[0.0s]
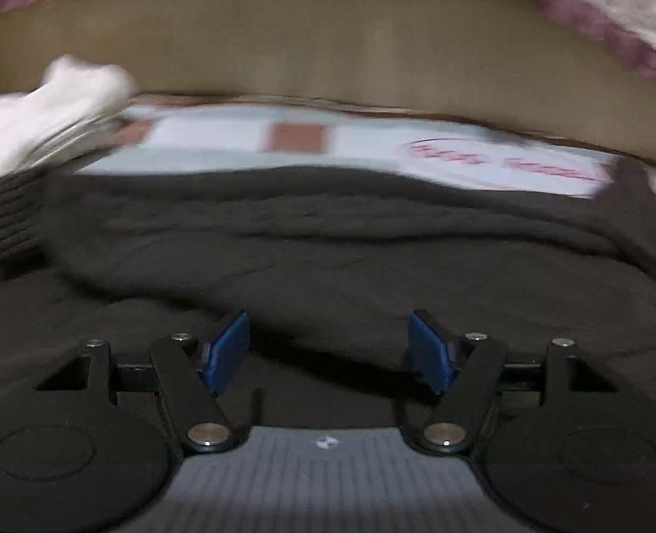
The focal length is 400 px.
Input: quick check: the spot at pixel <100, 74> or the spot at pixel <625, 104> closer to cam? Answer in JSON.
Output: {"estimate": "spot at pixel <100, 74>"}
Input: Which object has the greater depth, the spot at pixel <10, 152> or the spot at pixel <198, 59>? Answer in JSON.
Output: {"estimate": "spot at pixel <198, 59>"}
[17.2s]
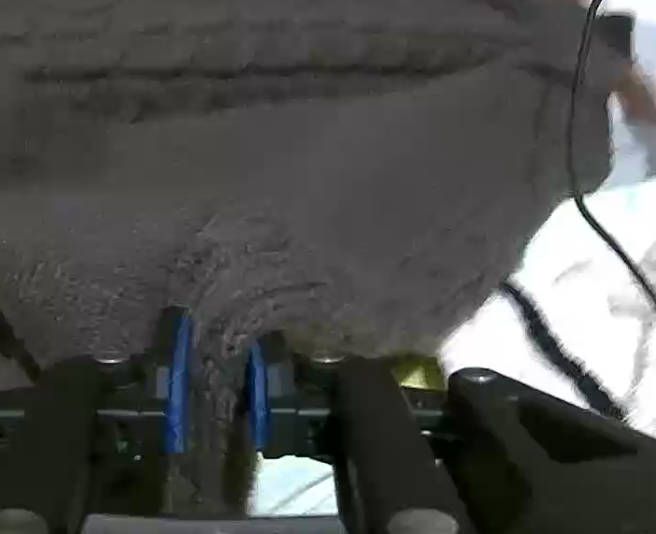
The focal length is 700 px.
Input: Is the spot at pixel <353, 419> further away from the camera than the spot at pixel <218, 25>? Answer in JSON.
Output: {"estimate": false}
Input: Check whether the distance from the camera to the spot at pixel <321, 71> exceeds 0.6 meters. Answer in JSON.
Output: {"estimate": false}
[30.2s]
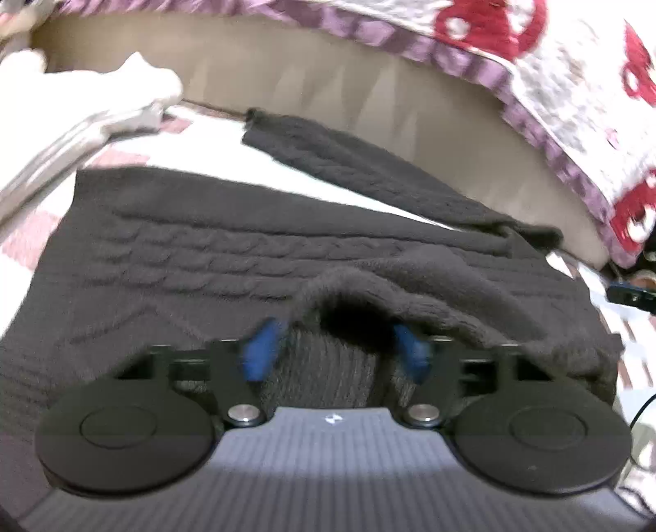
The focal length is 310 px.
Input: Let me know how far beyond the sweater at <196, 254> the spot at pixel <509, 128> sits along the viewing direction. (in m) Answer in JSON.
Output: {"estimate_m": 0.224}
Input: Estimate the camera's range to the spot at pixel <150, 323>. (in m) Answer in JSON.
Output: {"estimate_m": 0.165}
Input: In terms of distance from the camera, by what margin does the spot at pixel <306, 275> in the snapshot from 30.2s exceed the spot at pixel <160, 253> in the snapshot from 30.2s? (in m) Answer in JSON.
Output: {"estimate_m": 0.039}
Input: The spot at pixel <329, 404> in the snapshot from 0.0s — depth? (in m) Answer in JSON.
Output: {"estimate_m": 0.207}
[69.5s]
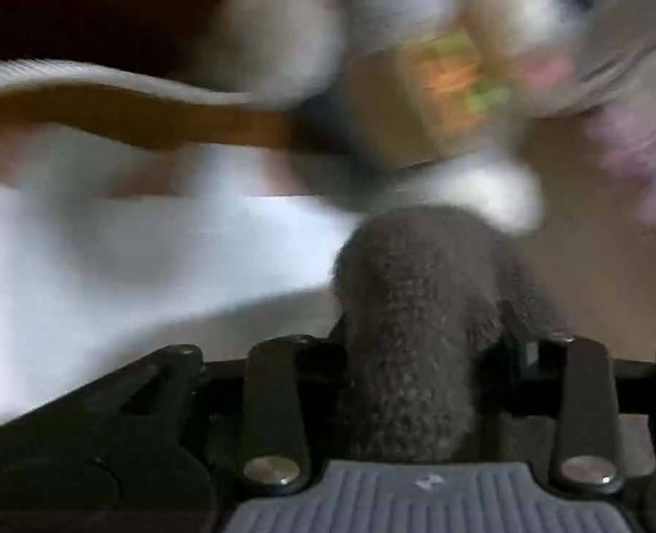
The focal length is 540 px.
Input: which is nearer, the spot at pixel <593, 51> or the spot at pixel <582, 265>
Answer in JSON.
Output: {"estimate": "spot at pixel <593, 51>"}
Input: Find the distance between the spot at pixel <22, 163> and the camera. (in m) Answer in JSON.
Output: {"estimate_m": 0.188}
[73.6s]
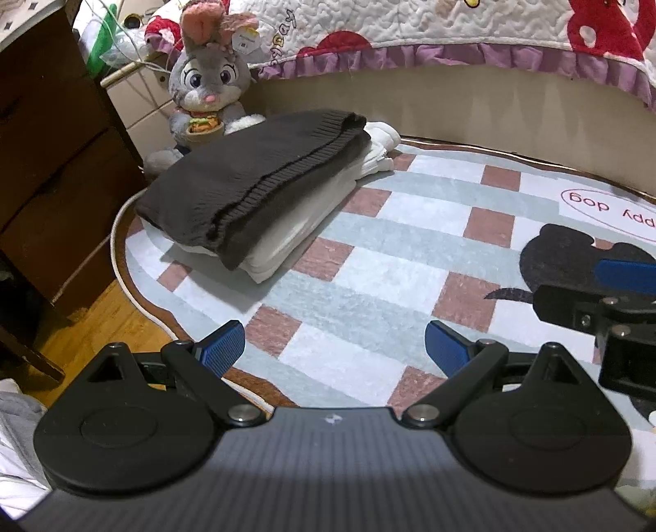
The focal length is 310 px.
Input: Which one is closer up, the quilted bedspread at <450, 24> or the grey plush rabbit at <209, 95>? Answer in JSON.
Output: {"estimate": "quilted bedspread"}
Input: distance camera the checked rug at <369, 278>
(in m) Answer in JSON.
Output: {"estimate_m": 0.395}
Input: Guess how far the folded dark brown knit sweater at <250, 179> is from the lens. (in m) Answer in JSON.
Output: {"estimate_m": 0.389}
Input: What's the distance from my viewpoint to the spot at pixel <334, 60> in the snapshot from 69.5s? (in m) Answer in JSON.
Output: {"estimate_m": 0.318}
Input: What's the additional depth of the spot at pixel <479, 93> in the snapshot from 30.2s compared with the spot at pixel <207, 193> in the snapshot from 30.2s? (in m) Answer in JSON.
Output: {"estimate_m": 0.150}
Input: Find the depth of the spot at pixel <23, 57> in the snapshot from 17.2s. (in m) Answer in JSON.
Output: {"estimate_m": 0.282}
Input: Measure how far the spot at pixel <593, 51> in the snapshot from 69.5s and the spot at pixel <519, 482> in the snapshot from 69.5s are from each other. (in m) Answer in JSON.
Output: {"estimate_m": 0.364}
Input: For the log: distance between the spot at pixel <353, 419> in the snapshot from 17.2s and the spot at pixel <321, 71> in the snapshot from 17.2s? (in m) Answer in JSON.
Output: {"estimate_m": 0.295}
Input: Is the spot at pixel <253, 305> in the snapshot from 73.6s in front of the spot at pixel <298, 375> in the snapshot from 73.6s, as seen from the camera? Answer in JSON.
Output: {"estimate": false}
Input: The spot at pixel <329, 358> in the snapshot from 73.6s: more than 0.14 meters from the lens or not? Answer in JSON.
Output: {"estimate": true}
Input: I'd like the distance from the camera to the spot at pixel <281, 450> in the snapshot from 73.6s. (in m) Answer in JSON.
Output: {"estimate_m": 0.051}
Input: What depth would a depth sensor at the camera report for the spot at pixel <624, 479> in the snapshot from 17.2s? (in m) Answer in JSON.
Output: {"estimate_m": 0.072}
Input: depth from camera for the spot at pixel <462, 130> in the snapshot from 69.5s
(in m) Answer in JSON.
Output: {"estimate_m": 0.343}
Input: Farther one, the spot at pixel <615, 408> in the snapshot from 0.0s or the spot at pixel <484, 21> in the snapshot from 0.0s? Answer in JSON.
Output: {"estimate": "spot at pixel <484, 21> in the snapshot from 0.0s"}
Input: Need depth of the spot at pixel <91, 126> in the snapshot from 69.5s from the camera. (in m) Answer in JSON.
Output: {"estimate_m": 0.203}
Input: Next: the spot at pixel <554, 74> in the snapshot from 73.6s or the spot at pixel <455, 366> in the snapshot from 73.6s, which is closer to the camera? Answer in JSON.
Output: {"estimate": "spot at pixel <455, 366> in the snapshot from 73.6s"}
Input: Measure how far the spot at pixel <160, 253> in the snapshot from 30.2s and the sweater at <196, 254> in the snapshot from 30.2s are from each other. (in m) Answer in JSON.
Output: {"estimate_m": 0.029}
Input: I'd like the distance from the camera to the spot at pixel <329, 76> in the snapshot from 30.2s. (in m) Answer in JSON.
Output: {"estimate_m": 0.420}
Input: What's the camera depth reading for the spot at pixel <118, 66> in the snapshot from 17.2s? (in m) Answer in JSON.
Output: {"estimate_m": 0.303}
